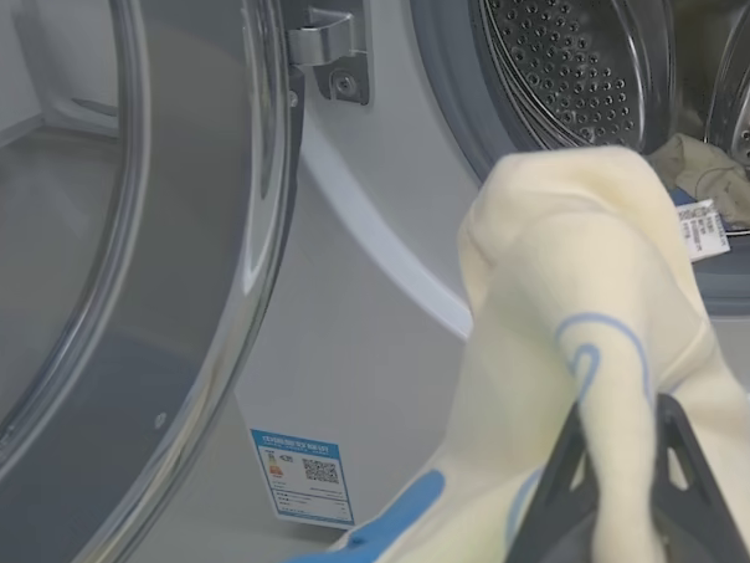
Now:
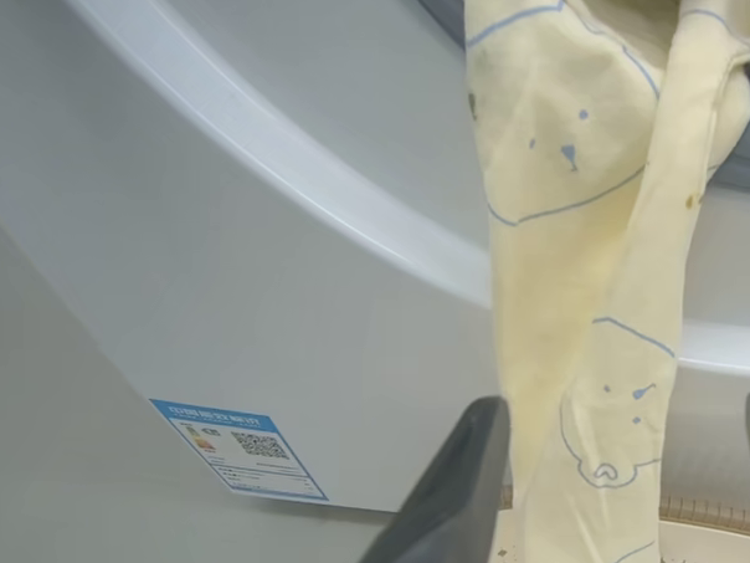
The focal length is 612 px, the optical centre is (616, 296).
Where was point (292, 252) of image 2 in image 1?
[398, 324]
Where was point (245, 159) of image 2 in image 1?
[388, 270]
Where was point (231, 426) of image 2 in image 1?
[304, 453]
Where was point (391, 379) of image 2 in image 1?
[434, 413]
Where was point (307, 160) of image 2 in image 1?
[417, 273]
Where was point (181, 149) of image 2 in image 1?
[356, 263]
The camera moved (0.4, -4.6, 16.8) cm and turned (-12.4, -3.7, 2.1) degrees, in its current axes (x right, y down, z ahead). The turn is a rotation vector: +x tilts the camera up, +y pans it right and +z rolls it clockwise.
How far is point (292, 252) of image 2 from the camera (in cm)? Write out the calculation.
Same point in image 1: (398, 324)
Lens distortion: small
Corrected for the turn = (398, 324) rotated by (12.4, 3.7, -2.1) degrees = (438, 199)
Disparity in x = 438 - 292 = 146 px
Pixels from centre = 438 - 616 = -178 px
Depth = (focal length * move right - pixels from centre * move ahead) / disparity = (612 * 0.4 - (-178) * 16.8) / 146 = (244.8 - (-2990.4)) / 146 = 3235.2 / 146 = 22.2 cm
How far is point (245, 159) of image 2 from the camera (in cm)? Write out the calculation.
Same point in image 1: (388, 270)
Lens distortion: small
Corrected for the turn = (388, 270) rotated by (12.4, 3.7, -2.1) degrees = (422, 144)
Disparity in x = 422 - 245 = 177 px
Pixels from centre = 422 - 616 = -194 px
Depth = (focal length * move right - pixels from centre * move ahead) / disparity = (612 * 0.4 - (-194) * 16.8) / 177 = (244.8 - (-3259.2)) / 177 = 3504 / 177 = 19.8 cm
